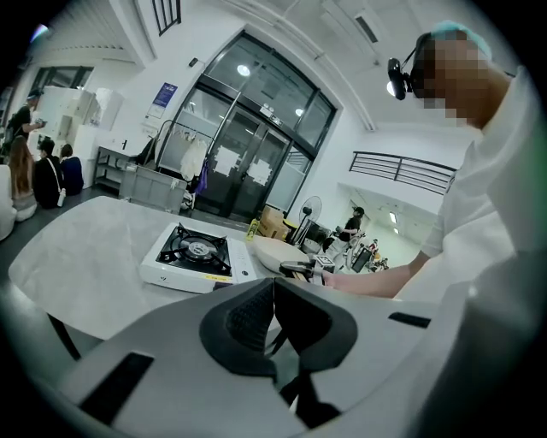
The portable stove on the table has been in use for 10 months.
[request] From this vantage point, how far off is the point at (301, 232)? A rough figure will do. Tell me briefly.
[reply] Around 3.5 meters.
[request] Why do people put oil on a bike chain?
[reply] It cuts friction and wear and helps keep rust away.
[request] What is the range offset of the point at (279, 198) behind the stove @ (194, 257)? A rough figure will do. Tell me briefly.
[reply] The point at (279, 198) sits 3.3 meters further back.
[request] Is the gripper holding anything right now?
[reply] No, there's nothing between its black jaws.
[request] Distance of the point at (279, 198) relative to the stove @ (194, 257)? A rough figure will do. Tell me briefly.
[reply] approx 3.4 meters
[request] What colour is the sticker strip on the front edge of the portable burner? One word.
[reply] Yellow
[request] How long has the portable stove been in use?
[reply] 10 months
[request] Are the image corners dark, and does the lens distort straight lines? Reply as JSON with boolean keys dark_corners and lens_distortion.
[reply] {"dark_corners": true, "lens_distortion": true}
[request] Does the gap between the lens and the point at (258, 102) exceed 2 meters? (yes/no)
[reply] yes
